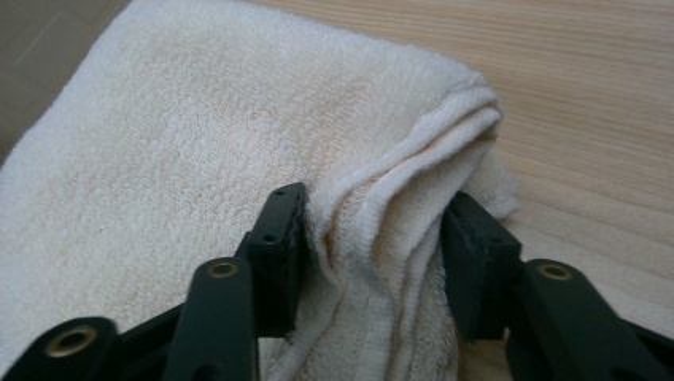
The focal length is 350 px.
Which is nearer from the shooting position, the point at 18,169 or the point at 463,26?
the point at 18,169

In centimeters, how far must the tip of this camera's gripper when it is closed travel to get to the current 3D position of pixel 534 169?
5.8

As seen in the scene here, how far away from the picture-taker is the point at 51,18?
0.18 metres

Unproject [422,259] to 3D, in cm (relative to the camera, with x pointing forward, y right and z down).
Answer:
(7.9, 1.9, 1.6)

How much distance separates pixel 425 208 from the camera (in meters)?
0.08

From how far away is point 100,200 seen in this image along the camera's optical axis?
89 millimetres

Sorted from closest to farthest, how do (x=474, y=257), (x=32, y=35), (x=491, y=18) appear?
1. (x=474, y=257)
2. (x=491, y=18)
3. (x=32, y=35)

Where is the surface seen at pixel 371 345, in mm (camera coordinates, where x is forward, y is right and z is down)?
(75, 8, 34)

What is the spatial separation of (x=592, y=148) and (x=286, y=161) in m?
0.10

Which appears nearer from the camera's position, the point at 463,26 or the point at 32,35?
the point at 463,26

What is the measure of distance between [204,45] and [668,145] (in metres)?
0.14

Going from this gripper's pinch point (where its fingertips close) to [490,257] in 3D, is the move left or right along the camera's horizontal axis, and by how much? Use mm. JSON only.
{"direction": "right", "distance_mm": 20}

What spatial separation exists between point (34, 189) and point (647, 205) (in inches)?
6.79

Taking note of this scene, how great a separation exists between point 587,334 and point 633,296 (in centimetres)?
6.2

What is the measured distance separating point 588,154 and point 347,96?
8.4 cm

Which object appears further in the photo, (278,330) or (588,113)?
(588,113)

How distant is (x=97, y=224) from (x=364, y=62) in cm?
7.9

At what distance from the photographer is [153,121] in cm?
9.2

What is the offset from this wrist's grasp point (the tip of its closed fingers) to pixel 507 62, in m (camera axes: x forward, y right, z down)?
(0.020, 0.057, -0.056)

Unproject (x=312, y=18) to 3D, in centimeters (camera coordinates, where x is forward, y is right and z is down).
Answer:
(17.9, -1.2, -8.9)

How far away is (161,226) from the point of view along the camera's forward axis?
8.4cm

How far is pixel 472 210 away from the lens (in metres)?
0.08

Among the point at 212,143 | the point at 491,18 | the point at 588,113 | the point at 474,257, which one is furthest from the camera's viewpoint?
the point at 491,18

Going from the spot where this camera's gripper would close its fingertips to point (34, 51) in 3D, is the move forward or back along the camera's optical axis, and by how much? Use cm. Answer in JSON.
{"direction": "forward", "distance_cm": 7.0}

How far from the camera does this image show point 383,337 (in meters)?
0.07

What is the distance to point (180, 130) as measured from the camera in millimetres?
90

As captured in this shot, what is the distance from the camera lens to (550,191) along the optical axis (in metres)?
0.11
